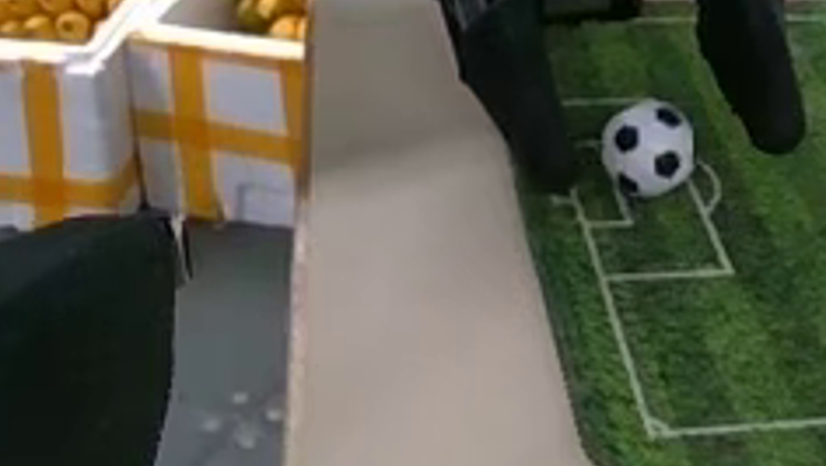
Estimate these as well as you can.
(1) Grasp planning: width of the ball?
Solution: Probably around 2.2 cm.
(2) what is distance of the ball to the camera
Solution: It's about 32.4 cm away.
